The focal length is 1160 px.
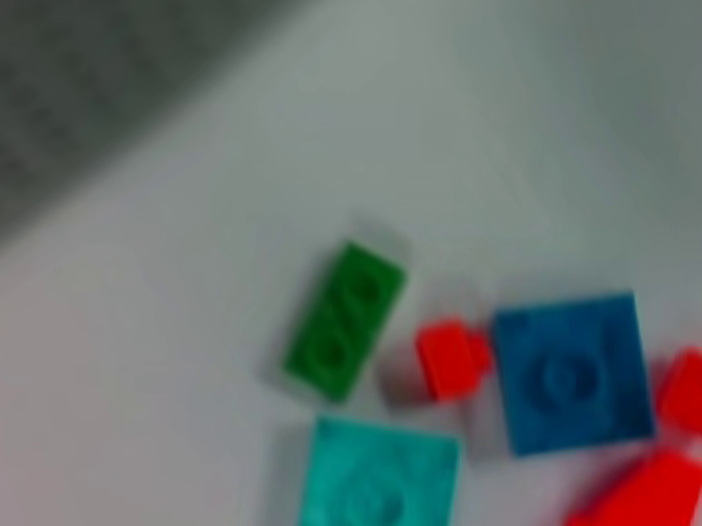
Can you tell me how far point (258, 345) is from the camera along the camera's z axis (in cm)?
26.0

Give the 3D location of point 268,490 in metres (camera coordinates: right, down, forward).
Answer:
(-0.018, 0.049, 0.257)

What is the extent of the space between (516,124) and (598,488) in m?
0.084

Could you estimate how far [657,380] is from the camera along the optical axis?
260 millimetres

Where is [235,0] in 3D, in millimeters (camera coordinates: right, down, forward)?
(-23, -52, 229)

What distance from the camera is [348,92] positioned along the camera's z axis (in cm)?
26.7

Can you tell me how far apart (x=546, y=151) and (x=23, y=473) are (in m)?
0.134

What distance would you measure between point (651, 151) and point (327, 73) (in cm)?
7.8

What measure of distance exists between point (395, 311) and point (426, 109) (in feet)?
0.156

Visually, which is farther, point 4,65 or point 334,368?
point 334,368

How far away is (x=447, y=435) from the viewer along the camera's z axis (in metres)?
0.259

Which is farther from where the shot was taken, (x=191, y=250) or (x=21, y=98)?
(x=191, y=250)

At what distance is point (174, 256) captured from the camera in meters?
0.262

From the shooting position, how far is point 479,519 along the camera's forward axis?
25.7 cm

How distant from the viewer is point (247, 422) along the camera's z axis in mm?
259

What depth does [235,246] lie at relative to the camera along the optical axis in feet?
0.862

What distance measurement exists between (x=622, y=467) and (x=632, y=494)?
0.044 ft

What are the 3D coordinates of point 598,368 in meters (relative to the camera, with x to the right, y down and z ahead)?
(0.054, 0.023, 0.252)

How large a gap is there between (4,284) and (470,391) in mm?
103

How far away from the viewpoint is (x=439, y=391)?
0.808 feet

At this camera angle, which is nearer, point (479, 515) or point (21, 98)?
point (21, 98)
